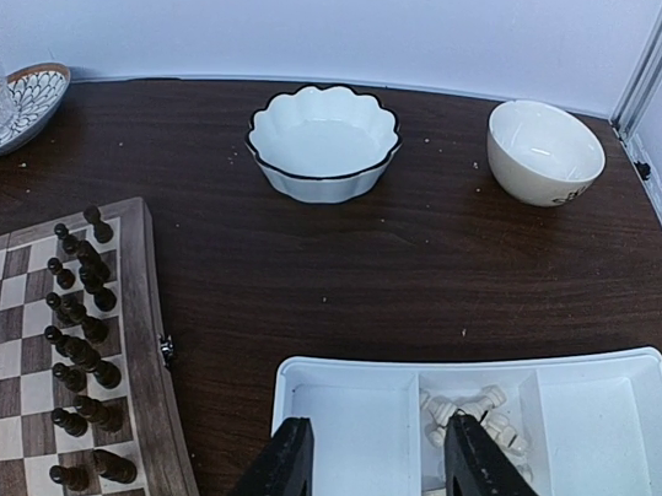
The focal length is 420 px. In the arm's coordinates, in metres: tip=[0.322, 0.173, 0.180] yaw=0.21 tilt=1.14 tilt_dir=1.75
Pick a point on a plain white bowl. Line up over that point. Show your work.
Plain white bowl: pixel (545, 156)
Spot straight below the gripper: (364, 487)
Error right in the picture ≈ 0.185 m
Error up in the picture ≈ 0.292 m
Picture right, in the arm's axes = (cos(yaw), sin(yaw)) = (cos(0.21), sin(0.21)) = (0.978, 0.208)
Picture up, in the arm's axes = (-sin(yaw), cos(yaw)) = (-0.208, 0.978)
Move = error right × picture right + error up × picture up = 0.185 × (0.978, 0.208) + 0.292 × (-0.208, 0.978) = (0.120, 0.324) m
Goal = tip + move = (0.322, 0.173) + (0.120, 0.324) = (0.442, 0.497) m
Distance to move = √(0.120² + 0.324²) = 0.346 m
Lined up already (within 0.02 m)? 0.346 ≥ 0.02, so no
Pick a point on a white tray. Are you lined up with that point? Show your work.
White tray: pixel (597, 416)
Spot straight below the gripper: (364, 487)
Error right in the picture ≈ 0.171 m
Error up in the picture ≈ 0.034 m
Picture right, in the arm's axes = (cos(yaw), sin(yaw)) = (cos(0.21), sin(0.21)) = (0.978, 0.208)
Picture up, in the arm's axes = (-sin(yaw), cos(yaw)) = (-0.208, 0.978)
Move = error right × picture right + error up × picture up = 0.171 × (0.978, 0.208) + 0.034 × (-0.208, 0.978) = (0.160, 0.069) m
Goal = tip + move = (0.322, 0.173) + (0.160, 0.069) = (0.482, 0.242) m
Distance to move = √(0.160² + 0.069²) = 0.174 m
Lined up (within 0.02 m)? 0.174 ≥ 0.02, so no
